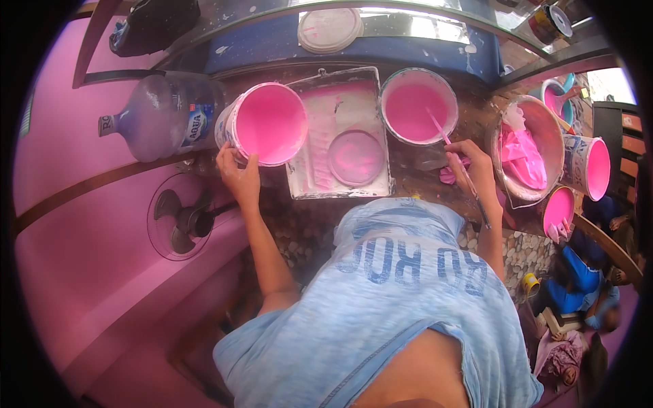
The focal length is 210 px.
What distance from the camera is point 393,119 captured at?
452 mm

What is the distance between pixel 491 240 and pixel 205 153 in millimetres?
922

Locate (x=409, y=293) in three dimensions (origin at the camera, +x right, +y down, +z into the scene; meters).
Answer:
(0.078, 0.090, 0.190)

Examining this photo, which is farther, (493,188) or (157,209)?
(157,209)

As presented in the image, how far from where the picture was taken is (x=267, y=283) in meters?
0.364

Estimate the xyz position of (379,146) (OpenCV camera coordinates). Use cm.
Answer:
(12.0, -15.0, 51.1)

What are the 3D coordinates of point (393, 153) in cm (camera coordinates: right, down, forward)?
(17.0, -14.4, 55.3)

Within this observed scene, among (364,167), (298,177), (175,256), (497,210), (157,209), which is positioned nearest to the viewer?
(497,210)

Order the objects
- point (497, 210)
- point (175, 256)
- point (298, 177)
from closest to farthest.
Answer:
1. point (497, 210)
2. point (298, 177)
3. point (175, 256)

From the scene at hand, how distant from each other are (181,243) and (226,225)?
0.339 metres

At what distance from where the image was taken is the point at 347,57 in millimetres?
439

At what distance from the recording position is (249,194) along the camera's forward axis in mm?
350

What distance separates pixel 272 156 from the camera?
0.544 m

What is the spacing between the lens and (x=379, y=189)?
21.43 inches

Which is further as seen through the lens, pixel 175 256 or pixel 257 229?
pixel 175 256

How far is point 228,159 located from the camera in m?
0.348

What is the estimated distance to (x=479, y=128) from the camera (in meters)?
0.446

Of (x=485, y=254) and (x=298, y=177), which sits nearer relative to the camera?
(x=485, y=254)

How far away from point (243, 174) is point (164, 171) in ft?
2.455

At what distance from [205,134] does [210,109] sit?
8.0 centimetres

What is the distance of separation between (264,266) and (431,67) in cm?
58.1

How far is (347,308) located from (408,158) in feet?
1.528

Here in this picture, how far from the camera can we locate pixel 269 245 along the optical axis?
373 mm
